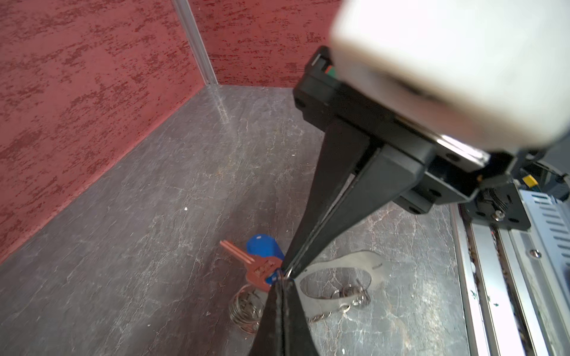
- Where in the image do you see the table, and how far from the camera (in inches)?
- <153, 246>, 13.2 in
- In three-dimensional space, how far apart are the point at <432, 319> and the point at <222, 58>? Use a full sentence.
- The distance from the point at <432, 319> to the point at <222, 58> is 32.7 in.
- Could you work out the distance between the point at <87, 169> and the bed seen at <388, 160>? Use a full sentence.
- I can't tell, because I don't see any bed.
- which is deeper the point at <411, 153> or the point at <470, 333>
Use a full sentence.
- For the point at <411, 153> versus the point at <470, 333>, the deeper object is the point at <470, 333>.
